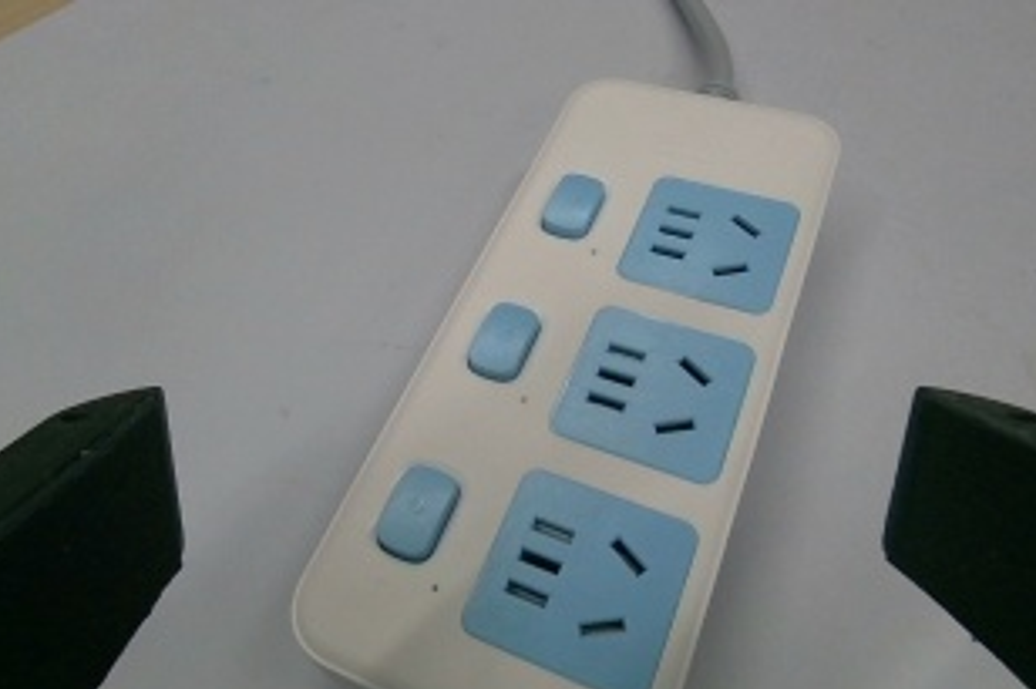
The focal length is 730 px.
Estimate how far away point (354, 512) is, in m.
0.142
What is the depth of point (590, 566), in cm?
13.2
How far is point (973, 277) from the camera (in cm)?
18.9
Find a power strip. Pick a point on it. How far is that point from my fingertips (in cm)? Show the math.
Where the fingertips would meet: at (544, 445), depth ≈ 11.2 cm
Power strip: at (573, 455), depth ≈ 14.3 cm
Ahead = object depth − fingertip depth = 14.3 − 11.2 = 3.1 cm
Right of the fingertips ≈ 0.9 cm
Down from the fingertips ≈ 0.4 cm
Distance = √(ahead² + right² + down²) = √(3.1² + 0.9² + 0.4²) = 3.3 cm
